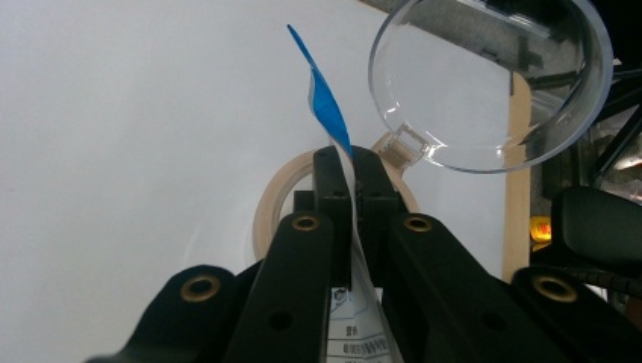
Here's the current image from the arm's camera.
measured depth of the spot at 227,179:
23.5cm.
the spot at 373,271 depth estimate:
9.1cm.
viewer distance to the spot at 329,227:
7.8cm.
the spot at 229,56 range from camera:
26.7cm.
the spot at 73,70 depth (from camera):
23.0cm.
